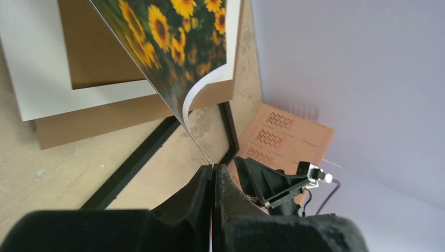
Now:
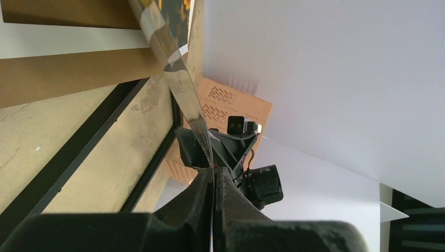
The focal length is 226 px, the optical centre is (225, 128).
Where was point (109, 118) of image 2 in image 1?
[155, 145]
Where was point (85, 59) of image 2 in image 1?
[131, 103]
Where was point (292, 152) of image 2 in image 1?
[369, 185]
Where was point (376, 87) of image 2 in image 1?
out of view
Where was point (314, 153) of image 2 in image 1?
[399, 189]
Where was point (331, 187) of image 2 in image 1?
[426, 237]
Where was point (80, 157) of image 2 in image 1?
[131, 174]
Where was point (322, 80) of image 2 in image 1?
[393, 105]
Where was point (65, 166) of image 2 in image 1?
[120, 180]
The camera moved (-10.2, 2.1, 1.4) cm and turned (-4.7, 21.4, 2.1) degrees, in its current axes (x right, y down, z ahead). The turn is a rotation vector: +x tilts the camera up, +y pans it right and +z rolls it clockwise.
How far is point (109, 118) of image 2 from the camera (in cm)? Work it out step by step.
Same point in image 1: (155, 145)
Lens distortion: small
Without the rotation = (155, 145) rotated by (4.7, -21.4, -2.1) degrees = (46, 133)
Shift in x = 46 - 109 = -63 px
Pixels from centre = 46 - 225 = -179 px
Depth = (focal length * move right - pixels from centre * move ahead) / shift = (226 * (-10.2) - (-179) * 1.4) / (-63) = (-2305.2 - (-250.6)) / (-63) = -2054.6 / (-63) = 32.6 cm
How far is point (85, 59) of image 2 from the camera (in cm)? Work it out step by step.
Same point in image 1: (131, 103)
Lens distortion: small
Without the rotation = (131, 103) rotated by (4.7, -21.4, -2.1) degrees = (3, 80)
Shift in x = 3 - 85 = -82 px
Pixels from centre = 3 - 225 = -222 px
Depth = (focal length * move right - pixels from centre * move ahead) / shift = (226 * (-10.2) - (-222) * 1.4) / (-82) = (-2305.2 - (-310.8)) / (-82) = -1994.4 / (-82) = 24.3 cm
